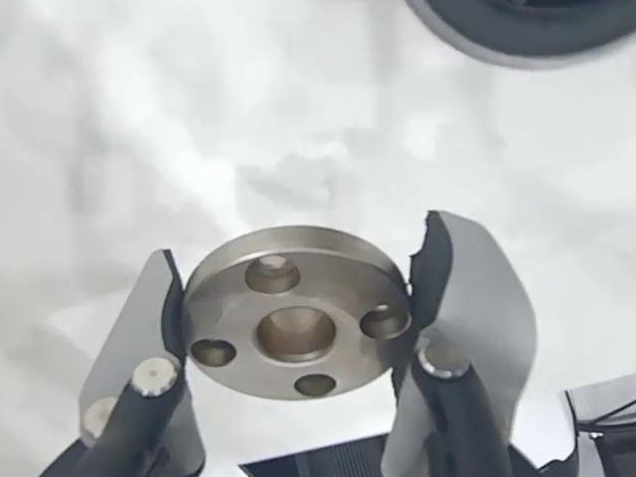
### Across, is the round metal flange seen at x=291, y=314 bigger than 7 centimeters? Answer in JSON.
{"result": false}

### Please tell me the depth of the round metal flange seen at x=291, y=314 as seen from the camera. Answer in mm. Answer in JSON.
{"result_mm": 119}

